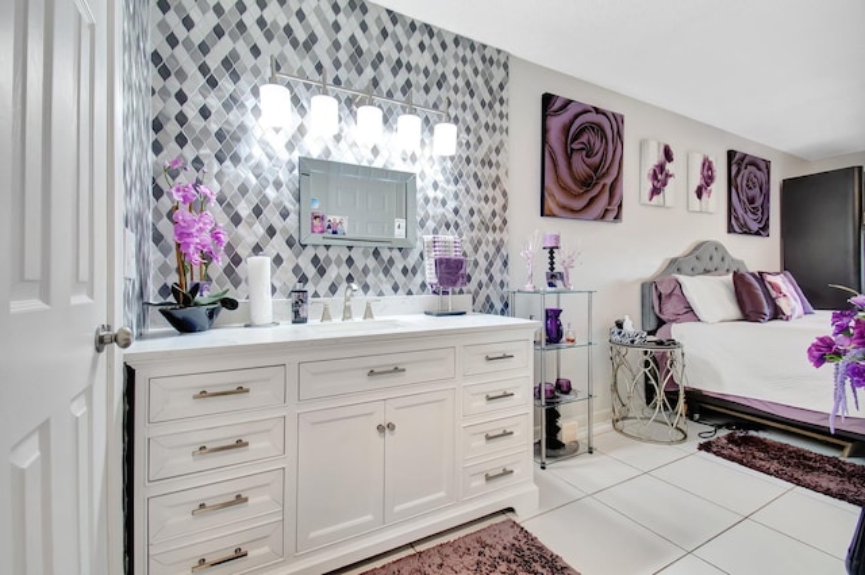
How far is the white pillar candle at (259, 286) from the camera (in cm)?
183.8
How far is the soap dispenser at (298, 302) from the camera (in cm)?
198.1
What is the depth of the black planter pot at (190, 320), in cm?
156.9
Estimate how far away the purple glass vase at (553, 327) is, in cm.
261.5
